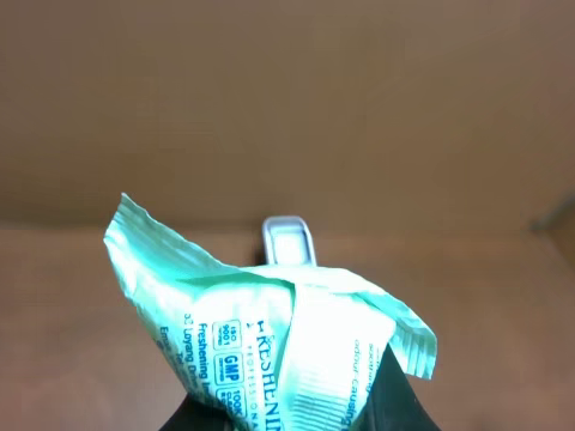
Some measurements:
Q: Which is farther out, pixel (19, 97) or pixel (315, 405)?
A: Pixel (19, 97)
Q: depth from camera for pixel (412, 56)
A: 561mm
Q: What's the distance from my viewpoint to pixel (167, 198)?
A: 680mm
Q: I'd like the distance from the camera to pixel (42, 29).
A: 436mm
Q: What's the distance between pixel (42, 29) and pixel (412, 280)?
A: 778mm
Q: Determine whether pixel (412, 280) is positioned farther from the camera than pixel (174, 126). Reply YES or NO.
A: YES
